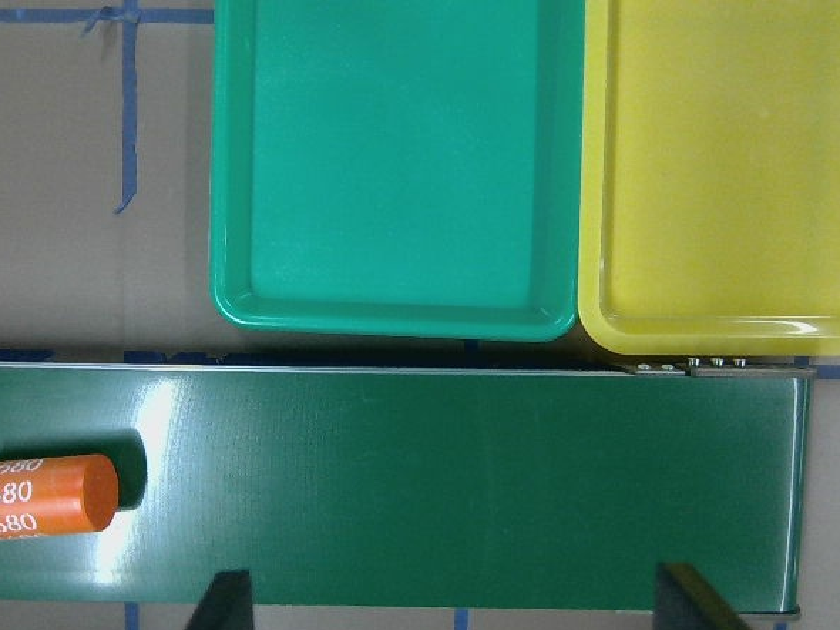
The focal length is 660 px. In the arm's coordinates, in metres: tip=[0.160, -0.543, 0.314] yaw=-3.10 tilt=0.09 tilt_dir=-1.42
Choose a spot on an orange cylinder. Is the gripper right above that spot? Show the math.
Orange cylinder: pixel (63, 495)
Going straight down, the gripper lands at: (425, 427)
Offset right in the picture ≈ -0.213 m
Offset up in the picture ≈ -0.032 m
Picture right, in the arm's axes = (cos(yaw), sin(yaw)) = (cos(-3.10), sin(-3.10)) = (-0.999, -0.042)
Picture up, in the arm's axes = (-sin(yaw), cos(yaw)) = (0.042, -0.999)
Move = offset right × picture right + offset up × picture up = -0.213 × (-0.999, -0.042) + (-0.032) × (0.042, -0.999) = (0.211, 0.041) m
Target = tip + move = (0.160, -0.543) + (0.211, 0.041) = (0.371, -0.502) m
Distance to move = √(0.211² + 0.041²) = 0.215 m
Lined up (within 0.02 m)? 0.215 ≥ 0.02, so no
